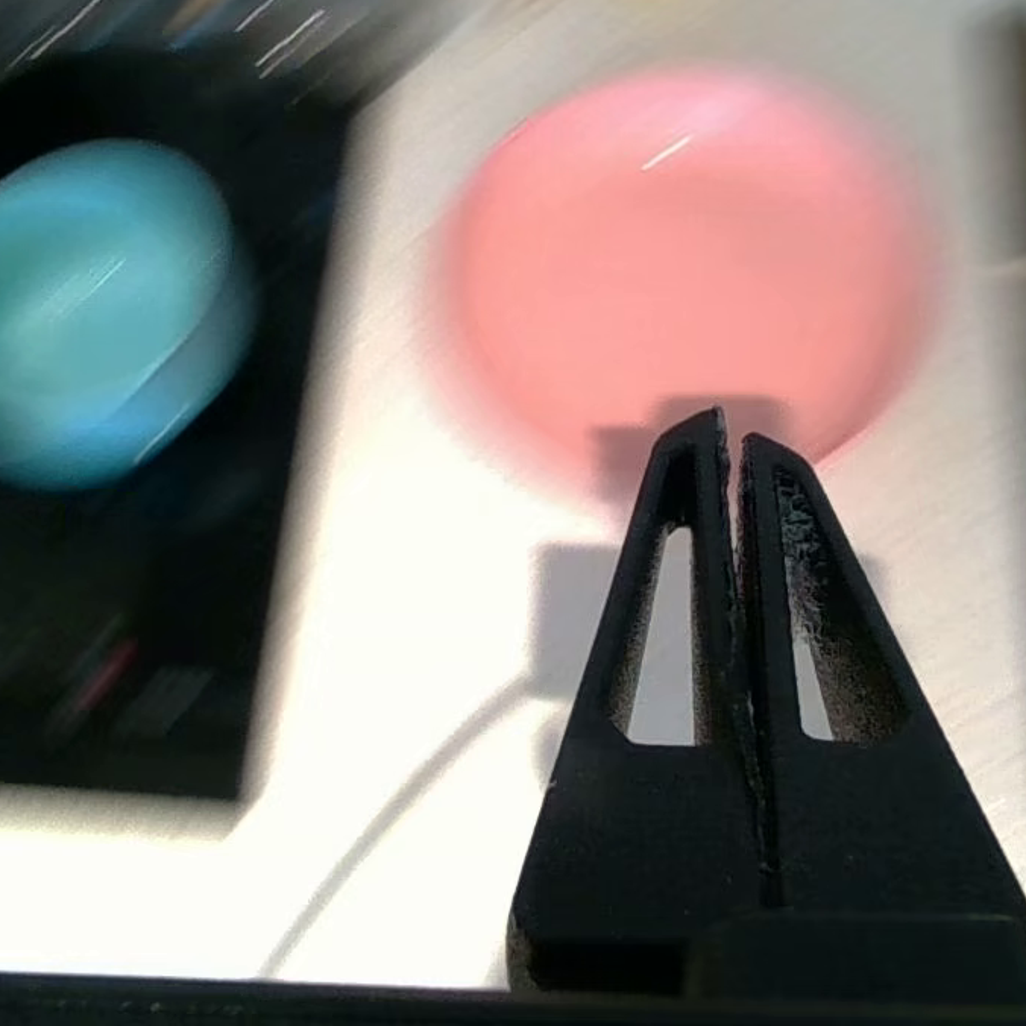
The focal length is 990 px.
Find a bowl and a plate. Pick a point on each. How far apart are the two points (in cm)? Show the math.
Bowl: at (55, 314), depth ≈ 38.0 cm
Plate: at (685, 254), depth ≈ 43.0 cm
Gap across the image ≈ 25.0 cm
Depth gap = 43.0 - 38.0 = 5.0 cm
Straight-line distance = √(gap across the image² + depth gap²) = √(25.0² + 5.0²) = 25.5 cm
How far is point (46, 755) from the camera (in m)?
0.367
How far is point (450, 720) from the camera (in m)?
0.368
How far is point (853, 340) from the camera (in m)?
0.407
